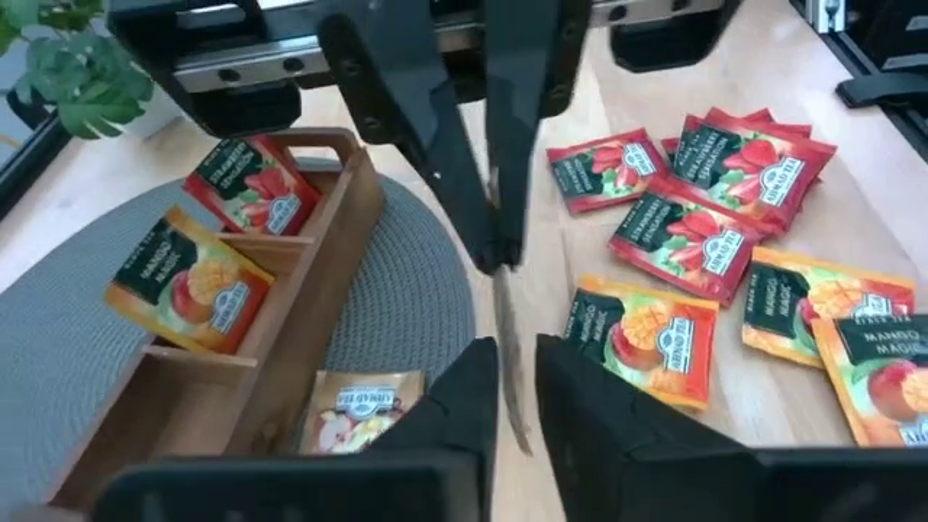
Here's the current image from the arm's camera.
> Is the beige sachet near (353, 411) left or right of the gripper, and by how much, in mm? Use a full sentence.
With respect to the gripper tips, the lateral displacement of the beige sachet near (353, 411) is 72 millimeters to the left.
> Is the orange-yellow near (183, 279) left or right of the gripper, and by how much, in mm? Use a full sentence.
With respect to the gripper tips, the lateral displacement of the orange-yellow near (183, 279) is 173 millimeters to the left.
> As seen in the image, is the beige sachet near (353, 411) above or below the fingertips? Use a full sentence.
In the image, the beige sachet near (353, 411) is below the fingertips.
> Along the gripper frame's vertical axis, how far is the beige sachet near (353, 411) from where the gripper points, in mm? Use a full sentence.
The up/down move of the end effector in its own frame that lines it up with the beige sachet near (353, 411) is 103 millimeters down.
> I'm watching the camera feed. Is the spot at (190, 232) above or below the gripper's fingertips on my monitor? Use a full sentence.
The spot at (190, 232) appears above the gripper's fingertips in the photo.
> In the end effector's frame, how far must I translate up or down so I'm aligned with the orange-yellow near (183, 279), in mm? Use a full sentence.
The up/down offset of the orange-yellow near (183, 279) from the tool axis, in the gripper frame, is 42 millimeters down.
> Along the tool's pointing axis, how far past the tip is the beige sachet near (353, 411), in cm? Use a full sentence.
Counting only the direction the gripper points, the beige sachet near (353, 411) is ahead of the jaw tips by 11.2 centimeters.
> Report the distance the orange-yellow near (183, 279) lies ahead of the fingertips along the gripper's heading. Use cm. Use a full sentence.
Projected onto the approach axis, the distance from the fingertips to the orange-yellow near (183, 279) comes to 15.0 centimeters.
